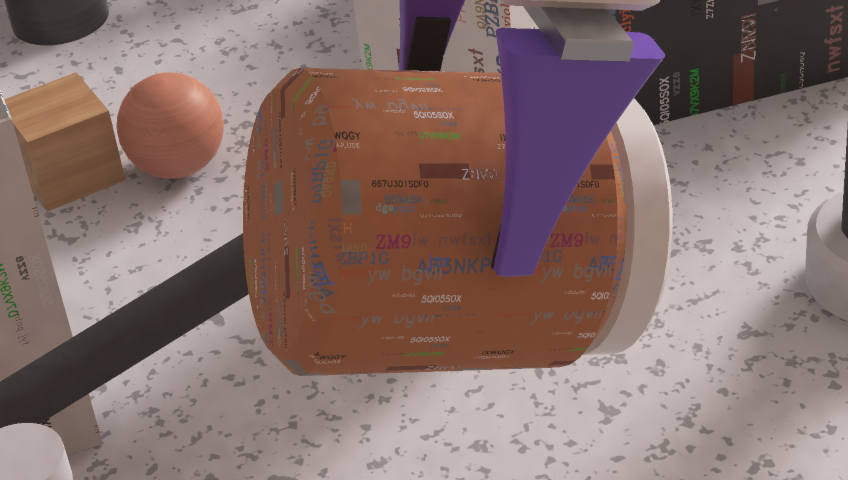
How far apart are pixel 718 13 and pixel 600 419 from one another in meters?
0.252

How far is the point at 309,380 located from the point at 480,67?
6.63 inches

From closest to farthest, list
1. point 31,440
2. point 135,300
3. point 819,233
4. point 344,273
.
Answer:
point 344,273 < point 31,440 < point 135,300 < point 819,233

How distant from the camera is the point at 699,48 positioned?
985 millimetres

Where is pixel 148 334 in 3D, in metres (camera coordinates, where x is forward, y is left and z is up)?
(0.725, 0.107, -0.037)

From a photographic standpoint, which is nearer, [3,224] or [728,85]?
[3,224]

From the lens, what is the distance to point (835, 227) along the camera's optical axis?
87.3 centimetres

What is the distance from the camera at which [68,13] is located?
1.117 m

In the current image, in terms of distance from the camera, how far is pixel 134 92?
98.3cm

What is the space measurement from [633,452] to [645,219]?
307 millimetres

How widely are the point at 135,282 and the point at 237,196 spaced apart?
81 mm

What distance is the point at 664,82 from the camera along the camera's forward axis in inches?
39.04

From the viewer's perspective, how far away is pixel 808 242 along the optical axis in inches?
34.41

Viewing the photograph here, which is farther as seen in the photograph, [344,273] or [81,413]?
[81,413]

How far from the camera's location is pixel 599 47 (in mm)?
457

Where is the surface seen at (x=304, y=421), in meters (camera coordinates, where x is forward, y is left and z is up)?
(0.855, 0.055, -0.083)

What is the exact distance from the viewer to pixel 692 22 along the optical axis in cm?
97.3
